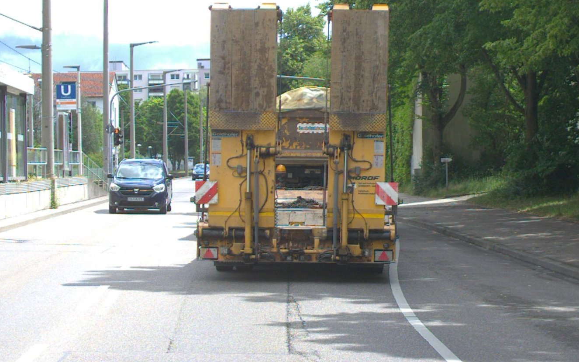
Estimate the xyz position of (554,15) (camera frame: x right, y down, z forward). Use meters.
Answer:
(4.22, -2.63, 23.89)

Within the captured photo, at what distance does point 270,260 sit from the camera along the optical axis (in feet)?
60.6

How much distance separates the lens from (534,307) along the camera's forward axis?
16212 millimetres

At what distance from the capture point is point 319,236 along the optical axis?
1856 centimetres

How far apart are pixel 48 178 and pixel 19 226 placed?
884cm

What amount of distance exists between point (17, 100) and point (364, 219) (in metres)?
19.1

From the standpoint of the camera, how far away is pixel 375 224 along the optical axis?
1843 centimetres

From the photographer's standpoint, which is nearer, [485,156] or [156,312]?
[156,312]

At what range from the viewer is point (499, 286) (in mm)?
18801

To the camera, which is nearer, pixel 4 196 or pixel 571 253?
pixel 571 253

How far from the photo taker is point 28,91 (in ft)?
131

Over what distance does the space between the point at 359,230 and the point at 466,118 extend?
43.9 meters

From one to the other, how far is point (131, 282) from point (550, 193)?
28662 mm

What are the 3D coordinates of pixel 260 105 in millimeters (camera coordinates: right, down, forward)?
(-353, -911, 18274)

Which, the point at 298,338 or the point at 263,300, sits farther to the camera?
the point at 263,300

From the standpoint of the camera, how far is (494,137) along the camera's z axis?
195 feet

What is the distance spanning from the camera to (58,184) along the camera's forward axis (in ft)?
139

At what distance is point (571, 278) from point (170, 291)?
6.00 m

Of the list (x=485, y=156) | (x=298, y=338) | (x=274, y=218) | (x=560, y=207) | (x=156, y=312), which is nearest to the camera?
(x=298, y=338)

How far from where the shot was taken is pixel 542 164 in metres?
46.5

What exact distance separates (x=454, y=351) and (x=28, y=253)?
41.3ft

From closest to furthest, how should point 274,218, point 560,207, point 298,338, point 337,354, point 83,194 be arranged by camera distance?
point 337,354 → point 298,338 → point 274,218 → point 560,207 → point 83,194

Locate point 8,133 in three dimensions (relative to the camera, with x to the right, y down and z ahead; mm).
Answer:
(-6579, -1095, 35053)
